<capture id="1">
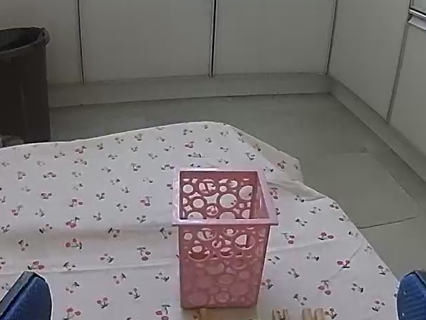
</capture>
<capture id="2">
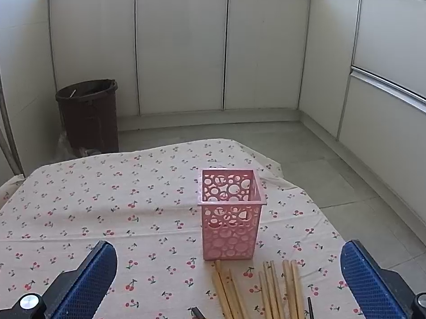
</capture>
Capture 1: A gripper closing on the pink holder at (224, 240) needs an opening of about 2.7 inches.
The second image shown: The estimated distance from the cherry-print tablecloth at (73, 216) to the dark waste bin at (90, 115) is 24.8 inches.
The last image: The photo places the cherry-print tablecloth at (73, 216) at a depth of 15.9 inches.
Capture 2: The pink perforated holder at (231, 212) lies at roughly 12.4 inches from the camera.
